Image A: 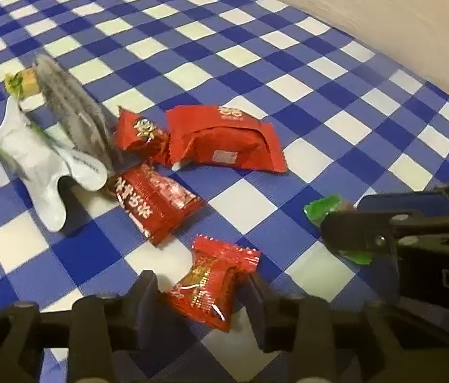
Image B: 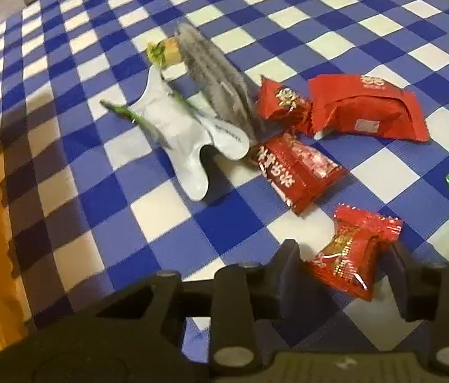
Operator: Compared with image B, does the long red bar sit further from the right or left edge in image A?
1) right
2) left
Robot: 1)
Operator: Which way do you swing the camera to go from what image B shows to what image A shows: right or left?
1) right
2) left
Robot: 1)
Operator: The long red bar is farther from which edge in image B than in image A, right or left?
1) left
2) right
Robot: 1)
